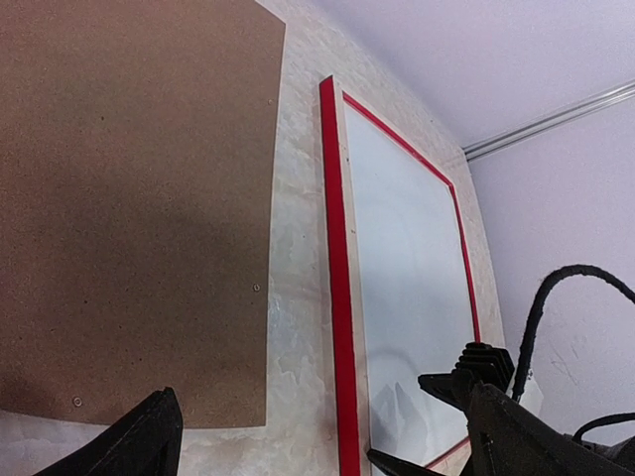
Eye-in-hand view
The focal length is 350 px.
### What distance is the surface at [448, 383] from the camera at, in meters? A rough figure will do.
0.25 meters.

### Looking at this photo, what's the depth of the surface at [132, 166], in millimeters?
184 millimeters.

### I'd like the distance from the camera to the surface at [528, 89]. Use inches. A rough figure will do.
25 inches.

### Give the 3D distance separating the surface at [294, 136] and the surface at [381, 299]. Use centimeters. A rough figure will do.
18 centimeters.

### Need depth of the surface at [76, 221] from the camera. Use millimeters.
152 millimeters.

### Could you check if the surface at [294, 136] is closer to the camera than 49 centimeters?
Yes.

